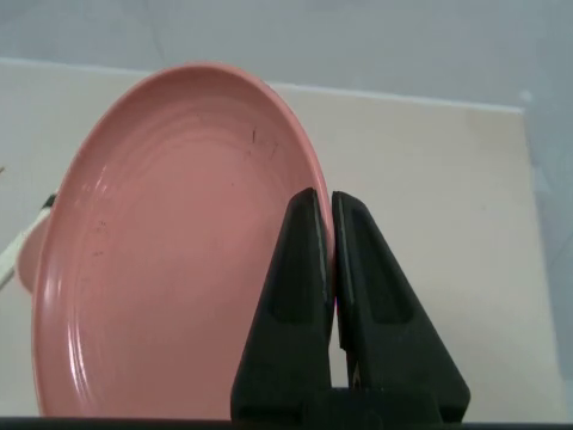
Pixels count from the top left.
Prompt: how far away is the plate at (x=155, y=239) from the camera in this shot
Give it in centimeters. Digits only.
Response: 17.7

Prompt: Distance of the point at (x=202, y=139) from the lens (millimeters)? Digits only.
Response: 170

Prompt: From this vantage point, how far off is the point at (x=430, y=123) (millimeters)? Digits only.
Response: 570

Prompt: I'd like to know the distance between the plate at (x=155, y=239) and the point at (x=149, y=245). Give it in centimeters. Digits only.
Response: 0.4

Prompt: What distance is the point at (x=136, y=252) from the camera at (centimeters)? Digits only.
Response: 18.2

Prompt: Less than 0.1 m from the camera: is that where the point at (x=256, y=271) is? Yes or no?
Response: No.

